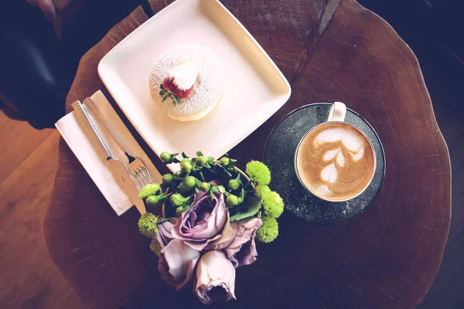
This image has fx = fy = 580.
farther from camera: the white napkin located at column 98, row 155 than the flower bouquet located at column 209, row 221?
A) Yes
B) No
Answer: A
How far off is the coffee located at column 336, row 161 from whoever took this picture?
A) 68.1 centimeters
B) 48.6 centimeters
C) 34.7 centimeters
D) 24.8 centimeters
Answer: A
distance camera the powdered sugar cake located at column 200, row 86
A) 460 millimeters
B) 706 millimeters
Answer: B
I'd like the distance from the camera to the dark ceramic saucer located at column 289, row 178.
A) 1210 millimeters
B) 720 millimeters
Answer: B
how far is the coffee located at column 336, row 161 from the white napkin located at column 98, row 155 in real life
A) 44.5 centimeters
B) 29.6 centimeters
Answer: B
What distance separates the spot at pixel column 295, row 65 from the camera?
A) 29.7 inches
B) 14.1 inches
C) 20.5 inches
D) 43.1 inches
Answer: A
